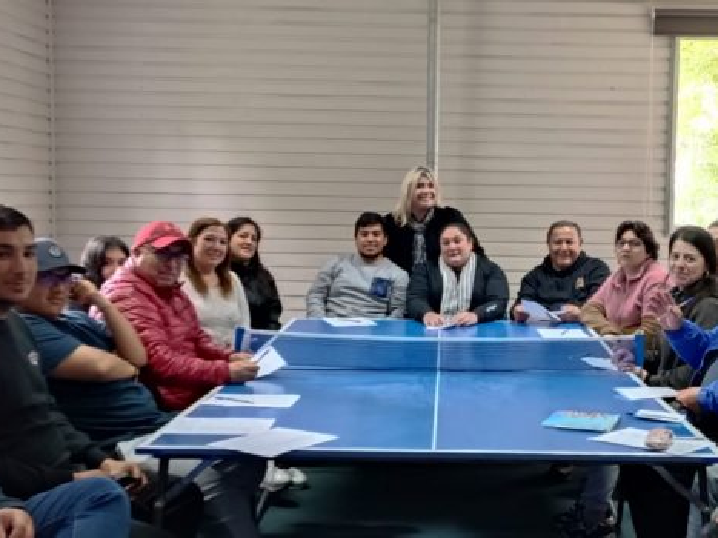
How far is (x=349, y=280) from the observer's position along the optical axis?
631cm

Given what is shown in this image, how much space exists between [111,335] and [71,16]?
14.0ft

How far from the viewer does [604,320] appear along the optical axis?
216 inches

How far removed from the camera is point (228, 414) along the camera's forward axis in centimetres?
353

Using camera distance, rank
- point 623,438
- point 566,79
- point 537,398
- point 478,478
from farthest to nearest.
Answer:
point 566,79 → point 478,478 → point 537,398 → point 623,438

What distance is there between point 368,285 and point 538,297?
104cm

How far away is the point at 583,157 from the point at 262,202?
2363 millimetres

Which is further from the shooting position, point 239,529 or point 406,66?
point 406,66

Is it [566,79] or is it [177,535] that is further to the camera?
[566,79]

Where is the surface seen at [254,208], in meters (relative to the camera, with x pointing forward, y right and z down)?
(7.64, -0.75, -0.44)

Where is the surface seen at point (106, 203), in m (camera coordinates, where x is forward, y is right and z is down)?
(7.74, -1.81, -0.47)

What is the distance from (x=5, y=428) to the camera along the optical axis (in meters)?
3.03

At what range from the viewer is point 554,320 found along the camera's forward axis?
5.71 metres

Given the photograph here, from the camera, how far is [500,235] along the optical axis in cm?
754

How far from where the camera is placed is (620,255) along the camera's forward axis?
5458mm

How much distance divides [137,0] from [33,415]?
5.03 m

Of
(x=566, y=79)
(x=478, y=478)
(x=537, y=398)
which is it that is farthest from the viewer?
(x=566, y=79)

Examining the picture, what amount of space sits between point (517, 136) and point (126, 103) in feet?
9.23

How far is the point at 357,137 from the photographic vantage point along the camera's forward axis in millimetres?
7537

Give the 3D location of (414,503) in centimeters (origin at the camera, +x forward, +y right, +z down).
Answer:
(472, 25, 107)

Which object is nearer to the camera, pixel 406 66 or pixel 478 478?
pixel 478 478

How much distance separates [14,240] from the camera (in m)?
3.05

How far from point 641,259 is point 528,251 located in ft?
7.00
